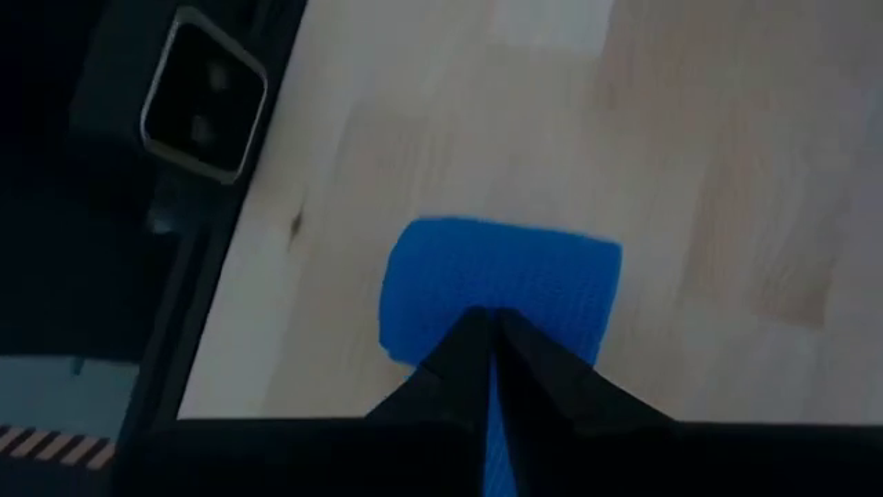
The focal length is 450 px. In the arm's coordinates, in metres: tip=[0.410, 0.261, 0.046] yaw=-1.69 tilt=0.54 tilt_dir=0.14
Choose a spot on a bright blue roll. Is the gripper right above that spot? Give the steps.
Bright blue roll: pixel (467, 262)
Going straight down, the gripper lands at: (496, 325)
Gap right in the picture ≈ -0.006 m
Gap up in the picture ≈ 0.017 m
Picture right, in the arm's axes = (cos(yaw), sin(yaw)) = (cos(-1.69), sin(-1.69)) = (-0.119, -0.993)
Picture up, in the arm's axes = (-sin(yaw), cos(yaw)) = (0.993, -0.119)
Move = gap right · picture right + gap up · picture up = -0.006 · (-0.119, -0.993) + 0.017 · (0.993, -0.119) = (0.018, 0.004) m
New position = tip + move = (0.410, 0.261) + (0.018, 0.004) = (0.428, 0.265) m
Length of the move = √(0.018² + 0.004²) = 0.018 m
Lined up (within 0.02 m)? 0.018 < 0.02, so yes
